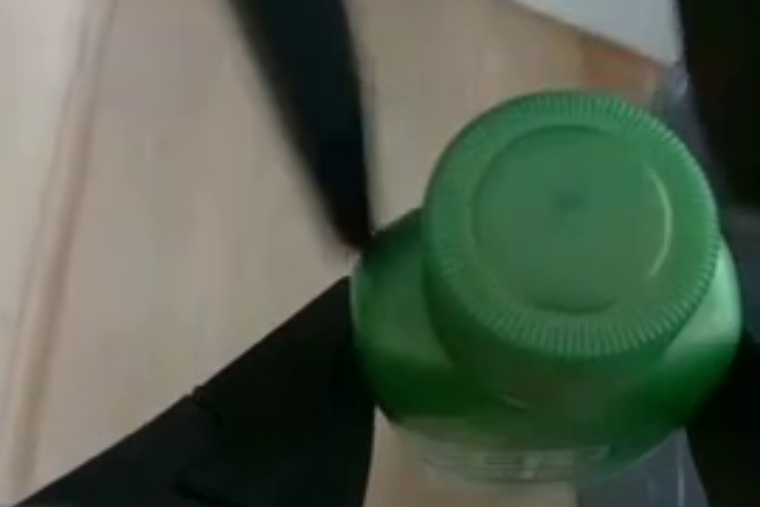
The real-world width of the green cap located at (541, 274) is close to 2.5 centimeters.
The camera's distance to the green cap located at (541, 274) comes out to 7.5 centimeters.
